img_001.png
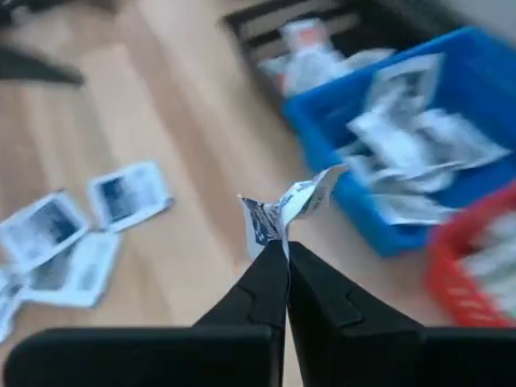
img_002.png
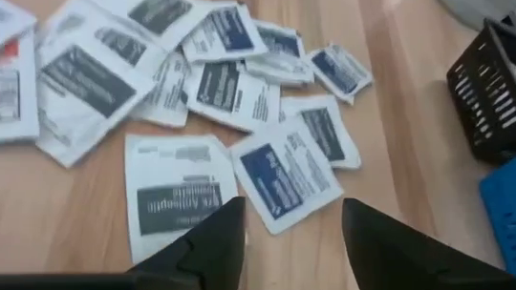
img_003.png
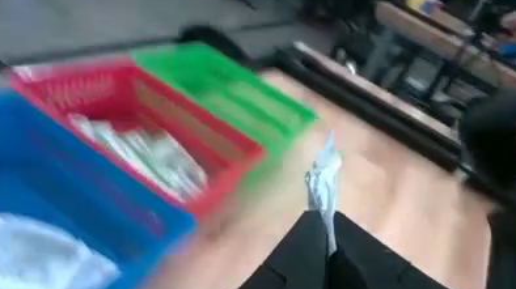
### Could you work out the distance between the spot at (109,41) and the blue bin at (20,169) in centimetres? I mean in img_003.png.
~248.3 cm

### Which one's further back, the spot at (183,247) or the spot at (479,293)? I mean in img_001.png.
The spot at (183,247) is further away.

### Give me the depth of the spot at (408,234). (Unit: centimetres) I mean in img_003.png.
It's roughly 40.7 cm from the lens.

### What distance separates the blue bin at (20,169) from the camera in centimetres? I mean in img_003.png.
Around 28.9 cm.

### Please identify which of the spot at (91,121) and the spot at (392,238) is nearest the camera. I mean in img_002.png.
The spot at (392,238).

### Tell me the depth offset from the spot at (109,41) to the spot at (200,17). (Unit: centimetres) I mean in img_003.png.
That's about 93.2 cm.

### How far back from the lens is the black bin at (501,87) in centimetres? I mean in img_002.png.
The camera is 22.5 cm from the black bin at (501,87).

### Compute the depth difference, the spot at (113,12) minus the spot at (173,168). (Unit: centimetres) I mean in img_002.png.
The spot at (113,12) sits 2.7 cm further back.

